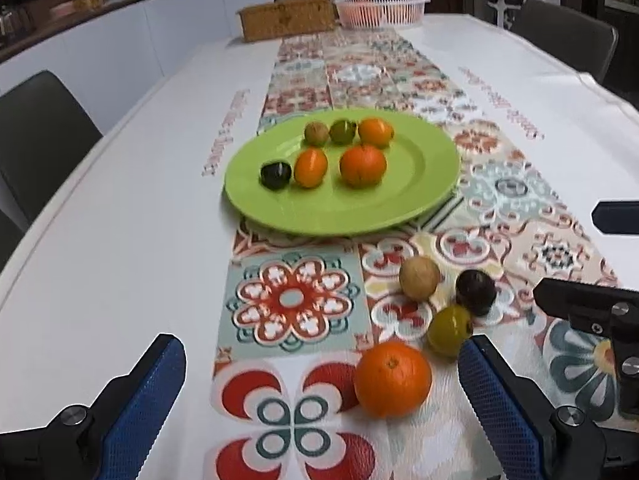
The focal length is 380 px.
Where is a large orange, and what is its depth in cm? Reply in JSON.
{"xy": [361, 163], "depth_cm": 31.1}
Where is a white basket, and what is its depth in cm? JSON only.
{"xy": [364, 10], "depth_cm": 83.8}
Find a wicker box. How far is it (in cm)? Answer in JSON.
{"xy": [296, 16], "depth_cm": 88.5}
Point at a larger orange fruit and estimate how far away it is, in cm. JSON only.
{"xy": [392, 377], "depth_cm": 16.8}
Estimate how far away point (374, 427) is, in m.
0.18
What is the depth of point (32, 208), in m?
0.74
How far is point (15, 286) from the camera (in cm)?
30.3
